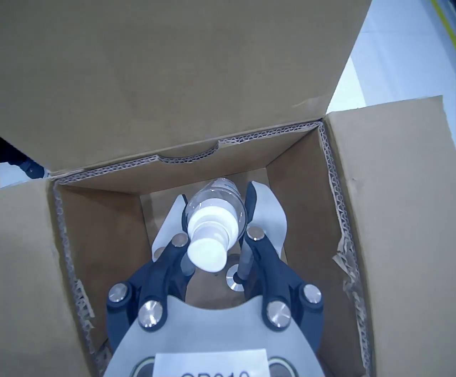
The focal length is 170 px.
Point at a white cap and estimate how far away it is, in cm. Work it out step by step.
Location: (212, 227)
Opposite edges: (203, 269), (218, 206)
Span in pixels = sqrt((218 - 203)^2 + (269 - 206)^2) = 65 px
Physical span ≈ 3.1 cm
Depth = focal length * physical span / span in pixels = 170 * 3.1 / 65 = 8.1 cm
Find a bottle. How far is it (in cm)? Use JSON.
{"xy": [216, 211], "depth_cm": 9.2}
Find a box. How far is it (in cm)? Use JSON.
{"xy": [135, 102], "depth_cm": 9.7}
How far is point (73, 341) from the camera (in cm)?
12.2
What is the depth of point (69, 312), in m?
0.124
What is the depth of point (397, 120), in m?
0.139
